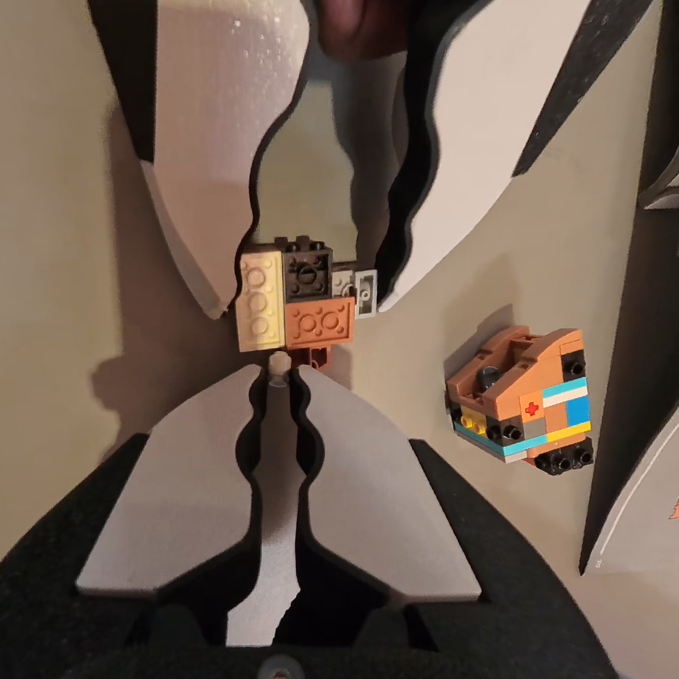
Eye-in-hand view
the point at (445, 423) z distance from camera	17.6 centimeters
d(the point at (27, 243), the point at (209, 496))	11.7 centimeters
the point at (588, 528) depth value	19.9 centimeters
